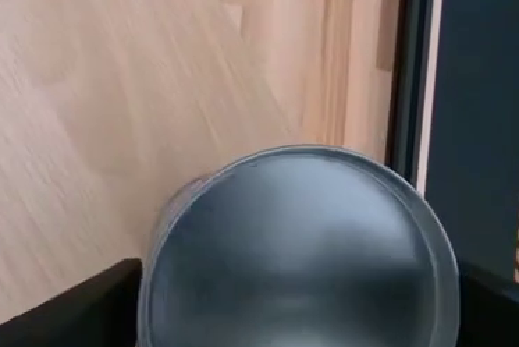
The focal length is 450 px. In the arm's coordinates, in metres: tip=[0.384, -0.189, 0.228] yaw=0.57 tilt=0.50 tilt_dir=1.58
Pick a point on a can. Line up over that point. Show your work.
Can: pixel (299, 291)
Where the gripper would land: (297, 274)
Error right in the image ~ 0.001 m
Error up in the image ~ -0.004 m
Image right, in the arm's axes = (cos(yaw), sin(yaw)) = (cos(0.57), sin(0.57)) = (0.842, 0.540)
Image up, in the arm's axes = (-sin(yaw), cos(yaw)) = (-0.540, 0.842)
Move = error right * image right + error up * image up = 0.001 * (0.842, 0.540) + (-0.004) * (-0.540, 0.842) = (0.003, -0.003) m
Goal = tip + move = (0.384, -0.189) + (0.003, -0.003) = (0.387, -0.192) m
Length of the move = sqrt(0.003**2 + (-0.003)**2) = 0.004 m
Already lined up (within 0.02 m)? 0.004 < 0.02, so yes
